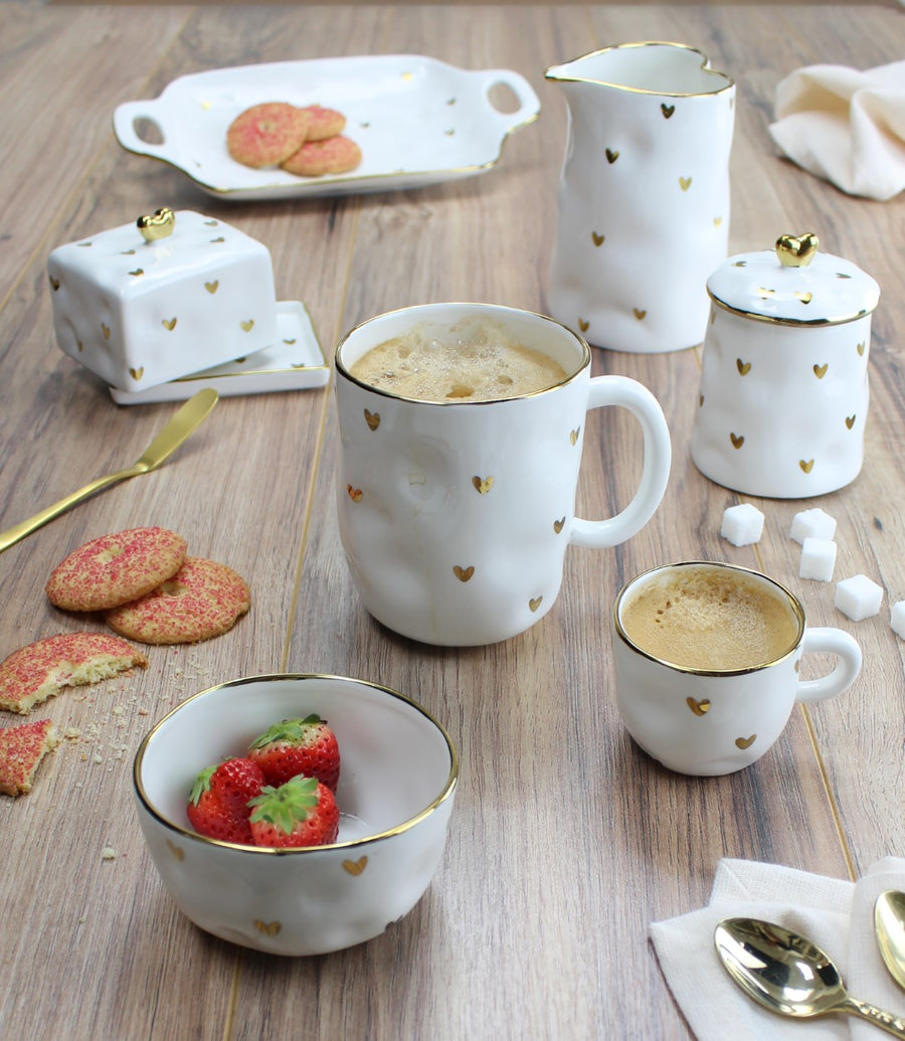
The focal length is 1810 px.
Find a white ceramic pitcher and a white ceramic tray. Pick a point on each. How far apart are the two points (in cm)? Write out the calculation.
White ceramic pitcher: pixel (642, 195), depth ≈ 94.3 cm
White ceramic tray: pixel (375, 111), depth ≈ 123.5 cm
Gap across the image ≈ 18.7 cm
Depth gap = 123.5 − 94.3 = 29.2 cm
Total distance = √(gap across the image² + depth gap²) = √(18.7² + 29.2²) = 34.7 cm
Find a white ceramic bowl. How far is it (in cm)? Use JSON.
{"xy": [303, 878], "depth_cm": 60.1}
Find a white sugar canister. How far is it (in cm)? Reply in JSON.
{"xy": [784, 373], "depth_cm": 83.0}
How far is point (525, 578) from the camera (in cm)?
73.9
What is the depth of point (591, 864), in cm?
66.6
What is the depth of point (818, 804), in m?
0.689
